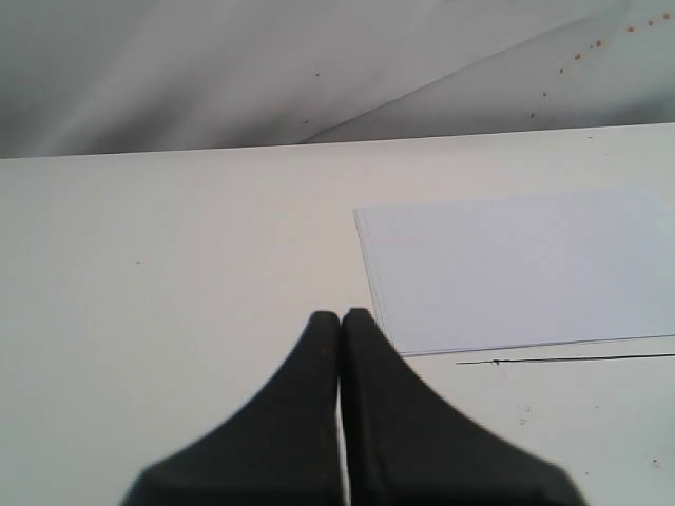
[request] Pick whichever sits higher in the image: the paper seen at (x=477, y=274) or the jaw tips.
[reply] the paper seen at (x=477, y=274)
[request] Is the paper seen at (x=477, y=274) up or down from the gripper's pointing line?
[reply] down
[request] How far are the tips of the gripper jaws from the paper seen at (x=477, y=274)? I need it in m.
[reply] 0.344 metres
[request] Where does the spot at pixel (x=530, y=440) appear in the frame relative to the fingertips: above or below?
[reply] below
